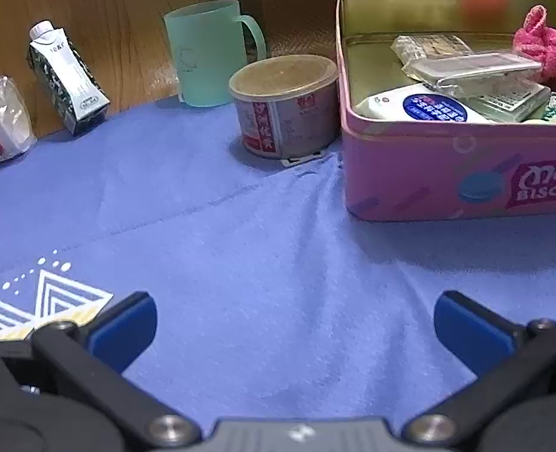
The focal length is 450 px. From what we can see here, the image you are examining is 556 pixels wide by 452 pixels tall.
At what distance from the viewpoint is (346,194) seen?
264mm

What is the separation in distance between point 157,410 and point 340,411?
0.130 metres

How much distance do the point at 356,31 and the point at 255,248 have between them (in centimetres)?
32.3

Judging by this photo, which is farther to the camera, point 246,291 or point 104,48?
point 104,48

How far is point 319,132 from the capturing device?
1.039ft

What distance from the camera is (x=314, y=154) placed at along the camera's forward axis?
0.325 meters

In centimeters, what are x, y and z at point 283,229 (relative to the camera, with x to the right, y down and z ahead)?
(0.3, 0.2, 26.6)

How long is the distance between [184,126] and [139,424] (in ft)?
1.188

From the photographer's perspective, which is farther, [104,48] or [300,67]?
[104,48]

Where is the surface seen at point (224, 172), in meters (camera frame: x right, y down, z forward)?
(-0.040, -0.040, 0.326)

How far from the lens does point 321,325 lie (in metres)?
0.213

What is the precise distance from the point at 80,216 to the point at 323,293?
19.8 cm

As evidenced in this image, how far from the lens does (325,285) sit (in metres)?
0.230

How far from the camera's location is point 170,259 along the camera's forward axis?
0.263m

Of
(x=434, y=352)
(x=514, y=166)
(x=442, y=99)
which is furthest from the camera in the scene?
(x=442, y=99)

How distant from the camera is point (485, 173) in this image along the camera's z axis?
0.733 feet

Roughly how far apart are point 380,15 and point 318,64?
17.9 cm

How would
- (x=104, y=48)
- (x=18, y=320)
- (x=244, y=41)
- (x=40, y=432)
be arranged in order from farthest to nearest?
(x=104, y=48) > (x=244, y=41) > (x=18, y=320) > (x=40, y=432)

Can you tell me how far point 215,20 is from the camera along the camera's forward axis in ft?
1.249

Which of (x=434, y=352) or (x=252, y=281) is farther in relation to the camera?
(x=252, y=281)

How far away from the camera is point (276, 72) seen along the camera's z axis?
326mm

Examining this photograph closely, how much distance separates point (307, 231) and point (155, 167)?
0.509 ft

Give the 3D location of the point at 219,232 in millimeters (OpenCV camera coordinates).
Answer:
(-36, 4, 274)
